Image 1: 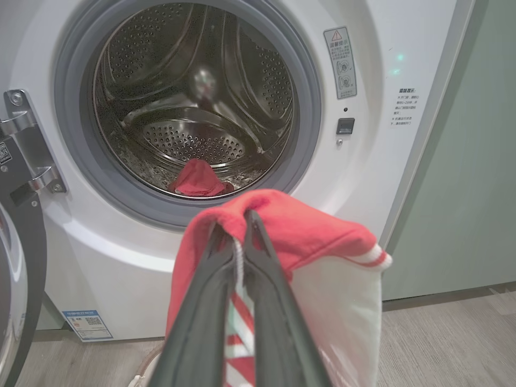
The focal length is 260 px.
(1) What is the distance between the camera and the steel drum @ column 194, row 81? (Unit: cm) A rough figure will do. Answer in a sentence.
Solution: The depth of the steel drum @ column 194, row 81 is 66 cm.
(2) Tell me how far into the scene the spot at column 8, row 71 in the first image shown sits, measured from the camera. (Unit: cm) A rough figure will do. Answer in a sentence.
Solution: Judging by eye, the spot at column 8, row 71 in the first image shown is 27 cm from the camera.
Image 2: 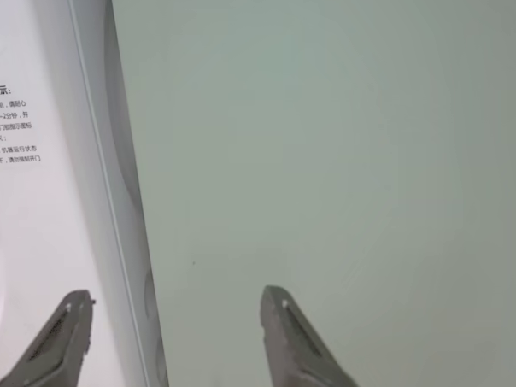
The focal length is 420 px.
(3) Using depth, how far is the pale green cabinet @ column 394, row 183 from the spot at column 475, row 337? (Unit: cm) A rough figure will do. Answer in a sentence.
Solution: The actual distance between the pale green cabinet @ column 394, row 183 and the spot at column 475, row 337 is close to 15 cm.
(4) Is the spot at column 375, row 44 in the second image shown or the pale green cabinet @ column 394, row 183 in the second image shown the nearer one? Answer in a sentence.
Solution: Of the spot at column 375, row 44 in the second image shown and the pale green cabinet @ column 394, row 183 in the second image shown, the shallower in depth is the spot at column 375, row 44 in the second image shown.
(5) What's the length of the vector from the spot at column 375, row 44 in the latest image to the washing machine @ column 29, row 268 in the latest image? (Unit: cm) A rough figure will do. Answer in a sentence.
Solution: The vector from the spot at column 375, row 44 in the latest image to the washing machine @ column 29, row 268 in the latest image has a length of 26 cm.
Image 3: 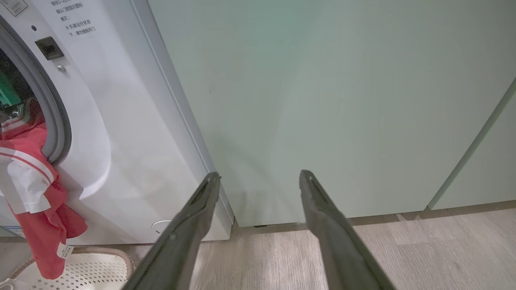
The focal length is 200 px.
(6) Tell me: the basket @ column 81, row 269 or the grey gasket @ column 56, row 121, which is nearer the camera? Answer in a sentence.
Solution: Measured from the camera, the closer of the basket @ column 81, row 269 and the grey gasket @ column 56, row 121 is the grey gasket.
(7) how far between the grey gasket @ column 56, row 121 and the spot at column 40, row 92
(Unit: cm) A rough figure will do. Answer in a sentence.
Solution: From the grey gasket @ column 56, row 121 to the spot at column 40, row 92 it is 5 cm.
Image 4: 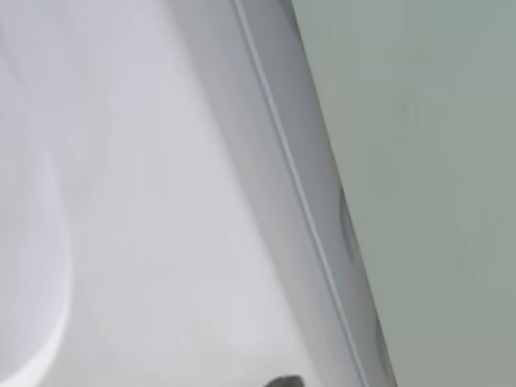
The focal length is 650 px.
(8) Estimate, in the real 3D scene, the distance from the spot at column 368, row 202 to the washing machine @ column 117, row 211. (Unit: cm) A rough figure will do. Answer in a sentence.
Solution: The segment joining the spot at column 368, row 202 and the washing machine @ column 117, row 211 has a length of 11 cm.
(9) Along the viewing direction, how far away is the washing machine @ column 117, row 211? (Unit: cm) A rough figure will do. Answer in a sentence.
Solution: The estimated depth of the washing machine @ column 117, row 211 from the camera is 29 cm.
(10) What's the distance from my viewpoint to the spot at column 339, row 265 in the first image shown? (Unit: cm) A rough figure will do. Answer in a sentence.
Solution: In camera coordinates, the spot at column 339, row 265 in the first image shown has a depth of 12 cm.
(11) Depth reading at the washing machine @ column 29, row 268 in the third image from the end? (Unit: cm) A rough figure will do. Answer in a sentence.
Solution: The z-distance from the camera to the washing machine @ column 29, row 268 in the third image from the end is 28 cm.
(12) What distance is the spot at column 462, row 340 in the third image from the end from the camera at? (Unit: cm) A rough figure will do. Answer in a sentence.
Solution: Measured from the camera, the spot at column 462, row 340 in the third image from the end is 33 cm away.
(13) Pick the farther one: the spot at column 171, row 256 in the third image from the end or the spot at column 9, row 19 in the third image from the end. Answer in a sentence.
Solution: Between the spot at column 171, row 256 in the third image from the end and the spot at column 9, row 19 in the third image from the end, the one lying at greater depth is the spot at column 171, row 256 in the third image from the end.
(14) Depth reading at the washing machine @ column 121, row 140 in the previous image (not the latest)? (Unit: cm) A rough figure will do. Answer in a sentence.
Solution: The camera depth at the washing machine @ column 121, row 140 in the previous image (not the latest) is 27 cm.
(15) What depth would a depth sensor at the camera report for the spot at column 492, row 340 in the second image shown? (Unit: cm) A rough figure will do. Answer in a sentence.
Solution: The spot at column 492, row 340 in the second image shown appears at a camera distance of 33 cm.
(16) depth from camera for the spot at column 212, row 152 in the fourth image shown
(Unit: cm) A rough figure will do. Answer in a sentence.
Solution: The camera sees the spot at column 212, row 152 in the fourth image shown at a depth of 26 cm.
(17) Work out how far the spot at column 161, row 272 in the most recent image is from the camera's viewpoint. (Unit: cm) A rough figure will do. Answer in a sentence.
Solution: The camera sees the spot at column 161, row 272 in the most recent image at a depth of 30 cm.
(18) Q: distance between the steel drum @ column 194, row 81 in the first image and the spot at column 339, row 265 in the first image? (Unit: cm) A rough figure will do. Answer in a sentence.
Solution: A string stretched from the steel drum @ column 194, row 81 in the first image to the spot at column 339, row 265 in the first image would measure 66 cm.
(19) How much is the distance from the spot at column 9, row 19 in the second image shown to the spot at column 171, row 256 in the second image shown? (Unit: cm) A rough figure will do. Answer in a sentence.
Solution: The estimated distance from the spot at column 171, row 256 in the second image shown to the spot at column 9, row 19 in the second image shown is 17 cm.
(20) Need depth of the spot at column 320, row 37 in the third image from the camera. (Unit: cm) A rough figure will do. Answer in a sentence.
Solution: The spot at column 320, row 37 in the third image has a depth from the camera of 19 cm.
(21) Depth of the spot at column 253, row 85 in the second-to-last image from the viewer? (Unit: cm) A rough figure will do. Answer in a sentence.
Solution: Seen from the camera, the spot at column 253, row 85 in the second-to-last image lies at a depth of 23 cm.
